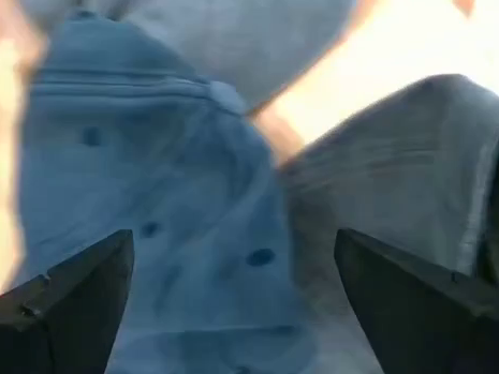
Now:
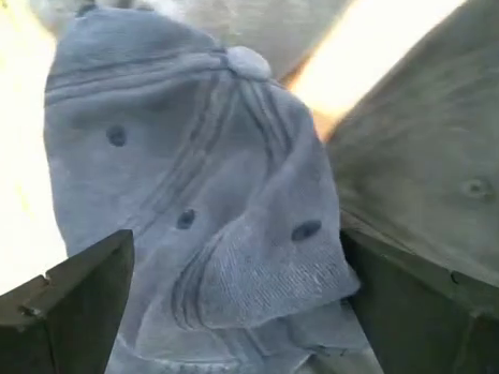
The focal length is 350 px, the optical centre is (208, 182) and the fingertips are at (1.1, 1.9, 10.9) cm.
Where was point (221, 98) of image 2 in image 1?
[197, 122]
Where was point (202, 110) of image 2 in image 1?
[177, 130]
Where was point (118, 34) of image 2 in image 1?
[112, 46]
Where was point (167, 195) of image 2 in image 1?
[134, 203]
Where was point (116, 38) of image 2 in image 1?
[109, 49]
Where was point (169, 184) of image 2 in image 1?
[136, 193]
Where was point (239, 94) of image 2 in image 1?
[214, 123]
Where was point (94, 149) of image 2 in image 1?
[68, 146]
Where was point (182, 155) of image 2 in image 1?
[153, 168]
